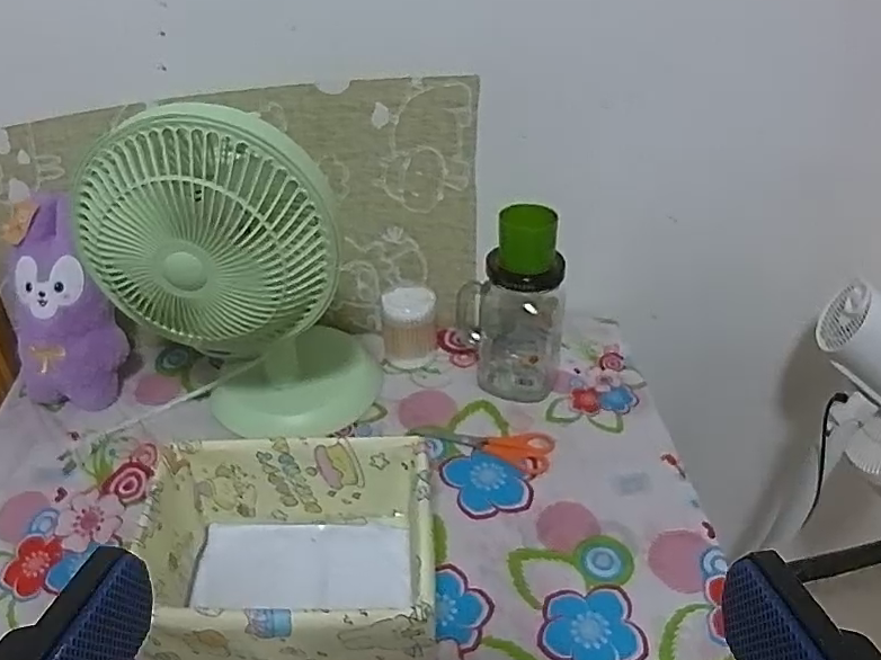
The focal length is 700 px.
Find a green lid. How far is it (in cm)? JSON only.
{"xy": [528, 230], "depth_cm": 57.4}
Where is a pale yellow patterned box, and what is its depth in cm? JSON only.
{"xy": [379, 479], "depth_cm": 51.2}
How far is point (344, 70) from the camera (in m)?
0.612
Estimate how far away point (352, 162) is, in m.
0.667
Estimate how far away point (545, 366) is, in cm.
64.5
